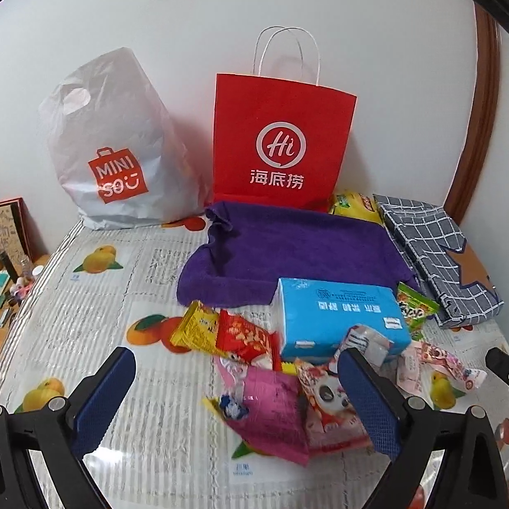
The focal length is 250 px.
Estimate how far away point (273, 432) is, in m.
0.175
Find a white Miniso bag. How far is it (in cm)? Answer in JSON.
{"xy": [118, 156], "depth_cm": 33.2}
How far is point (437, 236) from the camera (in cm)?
45.2
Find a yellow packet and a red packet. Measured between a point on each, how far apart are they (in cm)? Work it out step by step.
Yellow packet: at (196, 331), depth ~ 25.0 cm
Red packet: at (240, 337), depth ~ 23.0 cm
Difference across the image ~ 4.4 cm
Depth difference = 25.0 - 23.0 = 2.0 cm
Distance = sqrt(difference across the image**2 + depth difference**2) = sqrt(4.4**2 + 2.0**2) = 4.8 cm
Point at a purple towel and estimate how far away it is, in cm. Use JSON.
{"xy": [256, 244], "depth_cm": 41.9}
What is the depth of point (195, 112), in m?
0.431
